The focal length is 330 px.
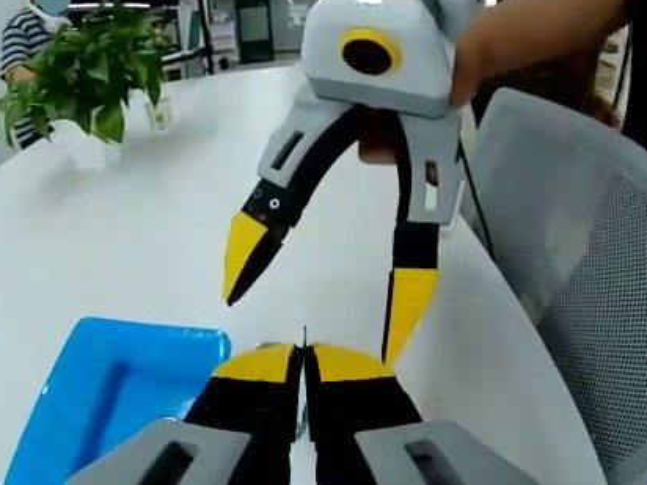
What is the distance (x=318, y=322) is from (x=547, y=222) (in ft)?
0.809

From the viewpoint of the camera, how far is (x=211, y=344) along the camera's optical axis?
197 millimetres

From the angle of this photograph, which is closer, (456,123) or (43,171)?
(456,123)

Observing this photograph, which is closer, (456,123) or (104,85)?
(456,123)

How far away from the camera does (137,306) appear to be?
277 mm

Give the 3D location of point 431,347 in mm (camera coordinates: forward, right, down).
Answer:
(240, 83, 83)

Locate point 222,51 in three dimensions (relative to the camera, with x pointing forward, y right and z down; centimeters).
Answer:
(514.1, -184.4, -347.9)

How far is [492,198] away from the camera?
0.360m

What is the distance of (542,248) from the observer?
284 millimetres

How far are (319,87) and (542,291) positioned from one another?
0.277m

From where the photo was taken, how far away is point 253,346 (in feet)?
0.815

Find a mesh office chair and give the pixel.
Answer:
[624,288]

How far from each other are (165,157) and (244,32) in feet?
19.403

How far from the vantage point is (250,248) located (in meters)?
0.172

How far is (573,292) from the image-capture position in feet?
0.775

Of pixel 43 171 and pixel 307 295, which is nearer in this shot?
pixel 307 295

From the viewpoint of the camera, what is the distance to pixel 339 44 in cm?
12.5

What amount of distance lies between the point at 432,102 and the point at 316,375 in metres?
0.132
